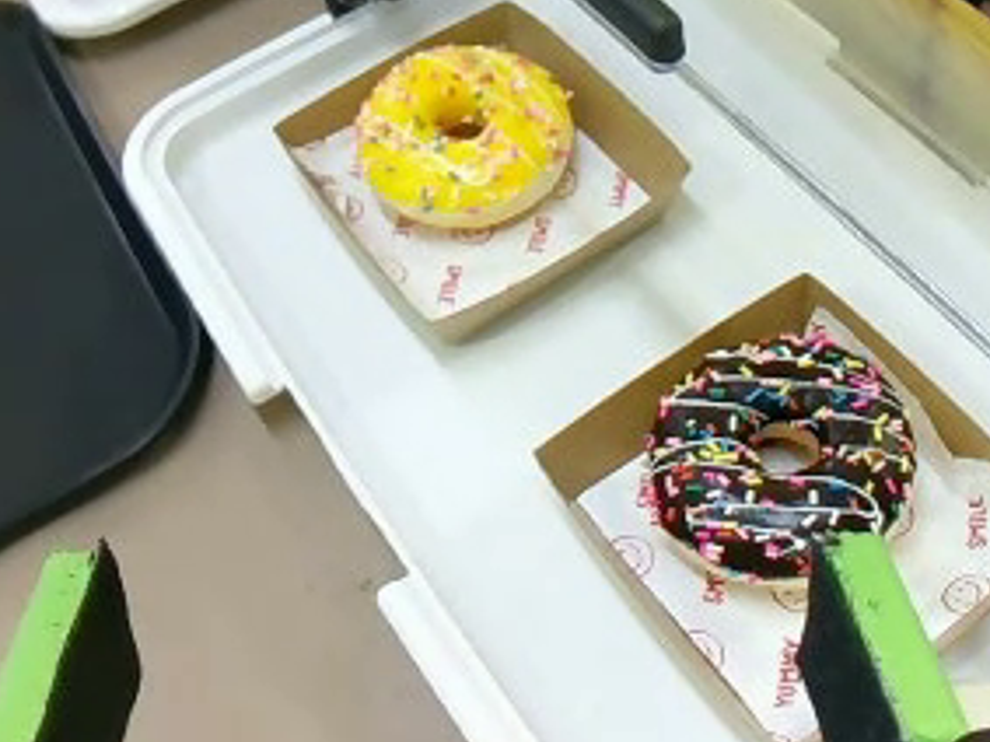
Teleop here, how wide is the yellow donut at [463, 127] so I can set the jaws? Measure in inches.
3.7 inches.

Which sits further from the lens, the dark sprinkled donut at [799, 390] or the yellow donut at [463, 127]?
The yellow donut.

